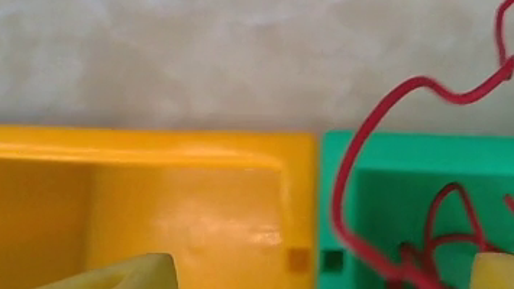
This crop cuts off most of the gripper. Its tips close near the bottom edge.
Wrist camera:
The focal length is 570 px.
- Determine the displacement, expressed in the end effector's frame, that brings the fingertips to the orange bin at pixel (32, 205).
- Left 10.3 centimeters / down 6.1 centimeters / forward 9.3 centimeters.
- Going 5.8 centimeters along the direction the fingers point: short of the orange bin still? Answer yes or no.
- Yes.
